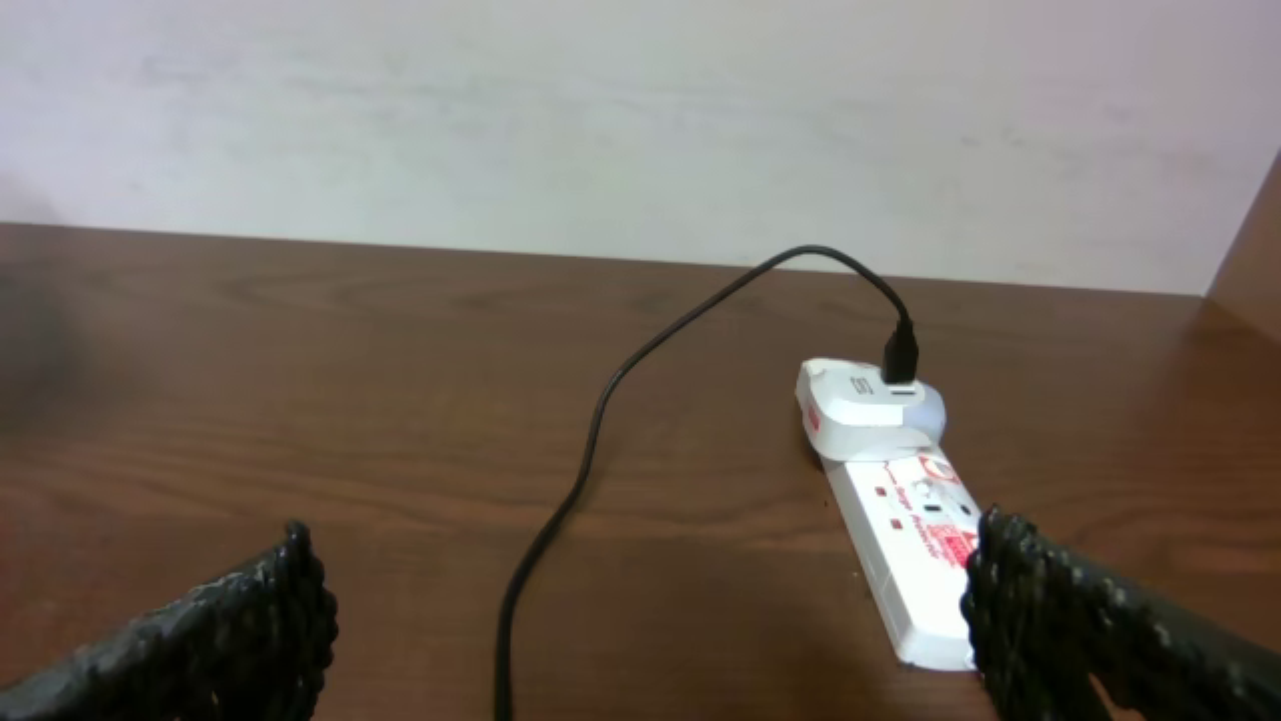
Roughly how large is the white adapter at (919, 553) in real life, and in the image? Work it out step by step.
Real size ≈ 15.3 cm
Edges: (856, 364), (958, 669)
Size in pixels = √((958 − 856)² + (669 − 364)²) = 322 px
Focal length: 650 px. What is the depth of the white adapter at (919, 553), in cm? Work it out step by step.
Distance = focal length × real size / size in pixels = 650 × 15.3 / 322 = 30.9 cm
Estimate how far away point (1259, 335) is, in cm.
54.9
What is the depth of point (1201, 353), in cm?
51.3
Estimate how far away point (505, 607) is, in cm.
27.7
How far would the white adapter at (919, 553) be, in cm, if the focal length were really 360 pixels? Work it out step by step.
Distance = focal length × real size / size in pixels = 360 × 15.3 / 322 = 17.1 cm
